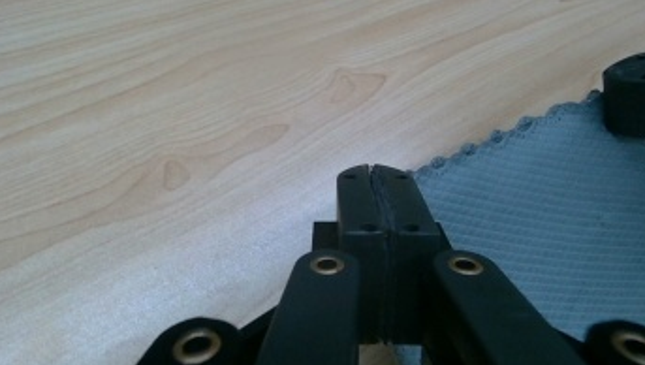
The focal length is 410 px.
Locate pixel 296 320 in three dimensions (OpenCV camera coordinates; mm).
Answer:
(-4, 20, 58)

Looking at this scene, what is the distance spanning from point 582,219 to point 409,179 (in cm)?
6.9

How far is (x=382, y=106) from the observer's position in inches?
8.65

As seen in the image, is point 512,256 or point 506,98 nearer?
point 512,256

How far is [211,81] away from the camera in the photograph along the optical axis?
0.213 m

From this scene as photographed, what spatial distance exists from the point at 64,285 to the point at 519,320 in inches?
6.27

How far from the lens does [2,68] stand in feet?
0.658

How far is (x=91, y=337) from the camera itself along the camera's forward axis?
0.146 metres

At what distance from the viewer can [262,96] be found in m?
0.212

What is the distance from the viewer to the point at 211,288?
160mm

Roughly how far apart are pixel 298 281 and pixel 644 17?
14.52 inches

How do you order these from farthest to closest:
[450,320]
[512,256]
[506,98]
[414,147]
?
[506,98], [414,147], [512,256], [450,320]

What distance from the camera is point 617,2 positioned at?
0.307 metres

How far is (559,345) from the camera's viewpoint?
50mm

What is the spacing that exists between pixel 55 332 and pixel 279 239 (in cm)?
8.6

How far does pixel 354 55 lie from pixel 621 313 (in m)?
0.177

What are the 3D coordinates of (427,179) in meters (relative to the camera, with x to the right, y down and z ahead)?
(0.030, -0.001, 0.117)

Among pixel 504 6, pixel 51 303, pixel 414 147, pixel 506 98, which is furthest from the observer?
pixel 504 6

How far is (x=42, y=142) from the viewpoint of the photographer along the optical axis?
18.3 cm

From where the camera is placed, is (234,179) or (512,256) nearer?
(512,256)

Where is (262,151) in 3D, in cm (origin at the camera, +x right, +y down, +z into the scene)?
(-2.9, -1.5, 19.5)

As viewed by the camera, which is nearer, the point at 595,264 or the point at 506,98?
the point at 595,264
